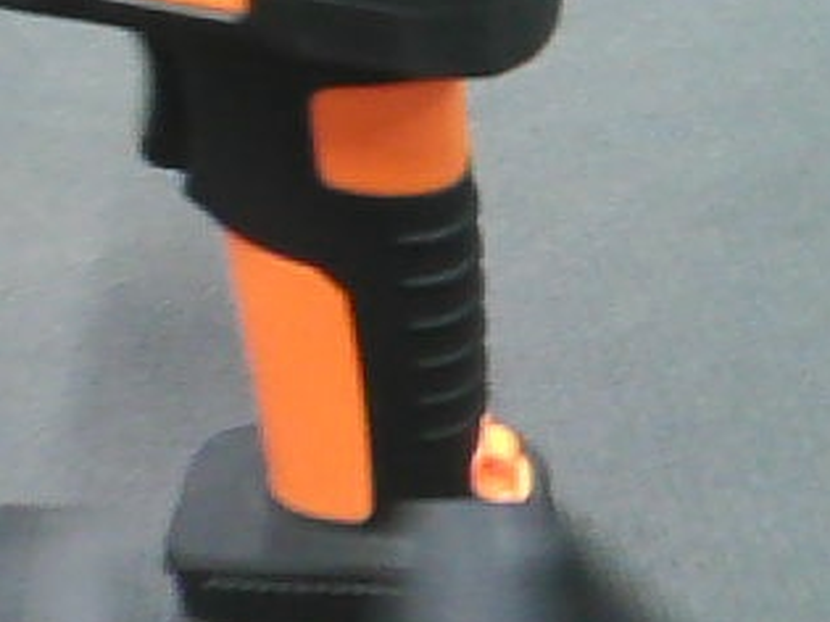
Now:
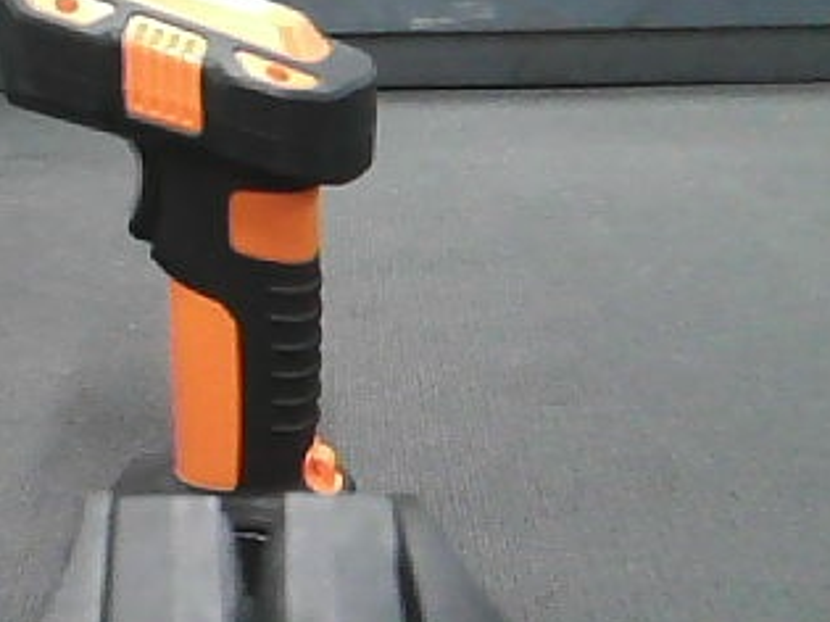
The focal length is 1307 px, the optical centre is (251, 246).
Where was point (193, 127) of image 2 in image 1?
[230, 4]
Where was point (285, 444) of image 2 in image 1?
[442, 452]
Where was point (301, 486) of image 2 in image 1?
[468, 495]
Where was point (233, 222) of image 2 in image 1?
[322, 142]
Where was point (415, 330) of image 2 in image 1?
[559, 131]
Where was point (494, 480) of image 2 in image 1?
[733, 391]
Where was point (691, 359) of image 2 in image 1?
out of view
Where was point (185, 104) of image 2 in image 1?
out of view
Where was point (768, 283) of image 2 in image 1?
out of view
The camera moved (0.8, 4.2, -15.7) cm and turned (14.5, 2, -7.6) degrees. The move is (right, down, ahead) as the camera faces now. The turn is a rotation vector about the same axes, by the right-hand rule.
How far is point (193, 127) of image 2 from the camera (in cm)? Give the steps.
In image 1: (230, 4)
Lens distortion: small
Without the rotation = (230, 4) rotated by (-14.5, -2, 7.6) degrees = (195, 333)
Shift in y = 333 - 127 = 206 px
Pixels from centre = 333 - 246 = 87 px
Depth = (focal length * move down - pixels from centre * move ahead) / shift = (1307 * 4.2 - 87 * (-15.7)) / 206 = (5489.4 - (-1365.9)) / 206 = 6855.3 / 206 = 33.3 cm
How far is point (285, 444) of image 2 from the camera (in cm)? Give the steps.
In image 1: (442, 452)
Lens distortion: small
Without the rotation = (442, 452) rotated by (-14.5, -2, 7.6) degrees = (355, 834)
Shift in y = 834 - 444 = 390 px
Pixels from centre = 834 - 246 = 588 px
Depth = (focal length * move down - pixels from centre * move ahead) / shift = (1307 * 4.2 - 588 * (-15.7)) / 390 = (5489.4 - (-9231.6)) / 390 = 14721 / 390 = 37.7 cm
